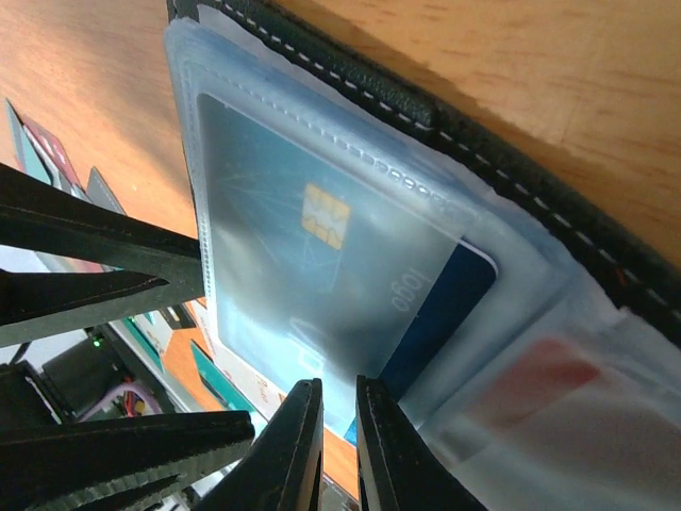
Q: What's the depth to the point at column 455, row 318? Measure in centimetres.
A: 6.2 centimetres
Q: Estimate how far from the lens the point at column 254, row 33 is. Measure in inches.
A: 2.5 inches
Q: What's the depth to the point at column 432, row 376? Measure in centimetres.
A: 7.5 centimetres
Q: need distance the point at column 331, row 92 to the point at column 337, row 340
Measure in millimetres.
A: 50 millimetres
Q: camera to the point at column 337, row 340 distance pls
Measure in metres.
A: 0.088 metres
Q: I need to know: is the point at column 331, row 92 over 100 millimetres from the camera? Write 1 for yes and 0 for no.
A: 0
